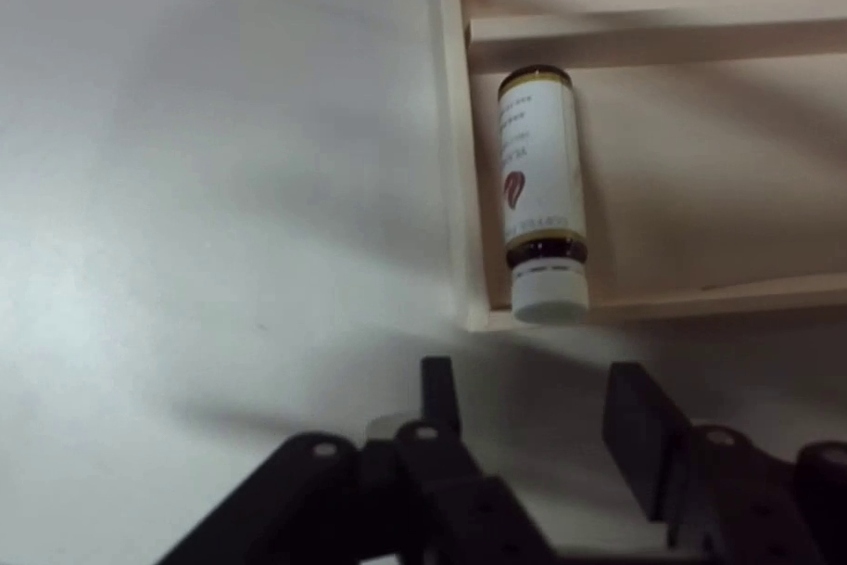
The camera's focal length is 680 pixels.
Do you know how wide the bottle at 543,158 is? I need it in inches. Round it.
1
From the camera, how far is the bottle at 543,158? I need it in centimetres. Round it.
21
